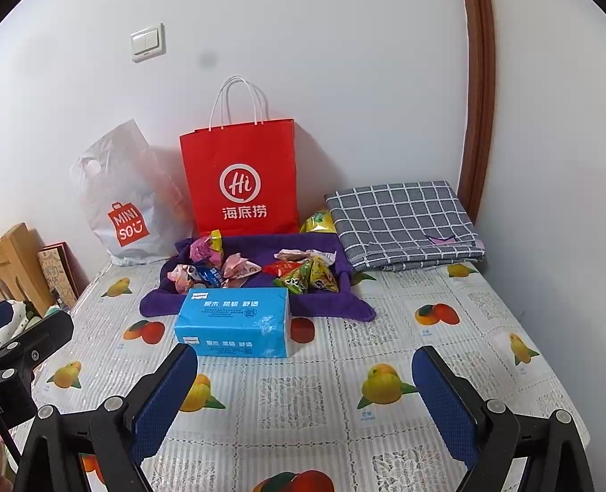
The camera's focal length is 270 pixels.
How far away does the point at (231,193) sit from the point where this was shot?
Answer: 21.5 inches.
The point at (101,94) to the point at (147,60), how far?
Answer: 6.3 inches.
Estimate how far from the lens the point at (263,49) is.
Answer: 19.2 inches.
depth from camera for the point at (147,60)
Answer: 18.2 inches.
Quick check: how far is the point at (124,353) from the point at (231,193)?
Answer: 14.5 inches.
